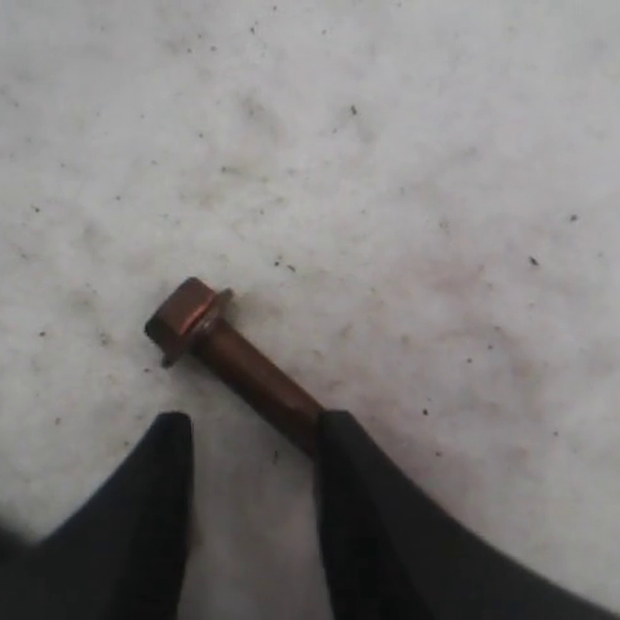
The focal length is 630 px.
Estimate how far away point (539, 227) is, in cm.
13.0
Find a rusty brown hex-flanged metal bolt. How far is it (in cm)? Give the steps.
Location: (190, 323)
Endpoints: (162, 306), (319, 403)
Size in pixels = √((319 - 162)² + (403 - 306)²) = 185 px
Physical size ≈ 3.7 cm
Depth = focal length × physical size / size in pixels = 630 × 3.7 / 185 = 12.6 cm
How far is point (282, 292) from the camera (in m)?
0.132
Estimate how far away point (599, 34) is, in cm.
12.8
